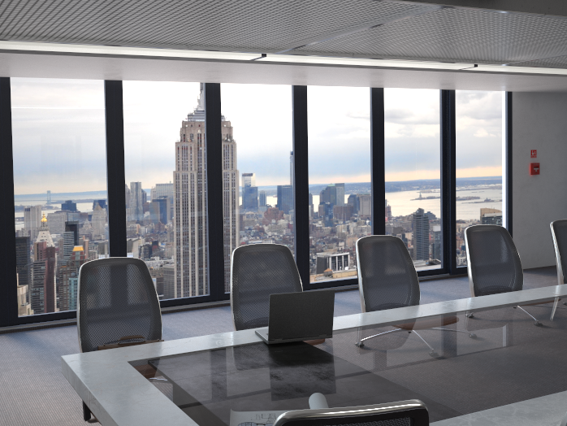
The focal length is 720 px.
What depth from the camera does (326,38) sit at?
333cm

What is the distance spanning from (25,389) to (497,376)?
12.1 ft

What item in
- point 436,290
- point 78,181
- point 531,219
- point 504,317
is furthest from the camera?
point 531,219

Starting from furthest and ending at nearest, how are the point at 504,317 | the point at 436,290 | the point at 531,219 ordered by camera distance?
the point at 531,219 > the point at 436,290 > the point at 504,317

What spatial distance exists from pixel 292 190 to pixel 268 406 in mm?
5916

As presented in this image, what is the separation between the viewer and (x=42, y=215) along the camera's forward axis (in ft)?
24.2

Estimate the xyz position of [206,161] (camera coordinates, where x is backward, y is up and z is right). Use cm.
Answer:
(-818, 59, -88)

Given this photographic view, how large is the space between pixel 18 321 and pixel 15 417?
8.46ft

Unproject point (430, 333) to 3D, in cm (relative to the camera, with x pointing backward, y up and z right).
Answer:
(-406, -67, 81)

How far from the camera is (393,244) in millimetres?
5121

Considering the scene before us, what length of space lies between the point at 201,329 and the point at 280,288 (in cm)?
280

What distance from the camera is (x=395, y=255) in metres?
5.09

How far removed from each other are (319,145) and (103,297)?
17.1 feet

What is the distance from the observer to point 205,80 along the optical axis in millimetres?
7591

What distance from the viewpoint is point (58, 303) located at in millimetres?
7514

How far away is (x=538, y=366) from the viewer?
11.3 feet

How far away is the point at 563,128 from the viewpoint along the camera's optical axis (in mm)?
10792

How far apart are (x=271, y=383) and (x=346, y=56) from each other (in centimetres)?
184

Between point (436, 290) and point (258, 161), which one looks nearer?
point (258, 161)

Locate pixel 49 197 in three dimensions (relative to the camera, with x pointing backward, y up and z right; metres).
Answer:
(-7.38, 0.16, -2.42)

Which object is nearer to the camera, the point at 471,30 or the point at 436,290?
the point at 471,30

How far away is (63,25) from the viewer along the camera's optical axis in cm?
294
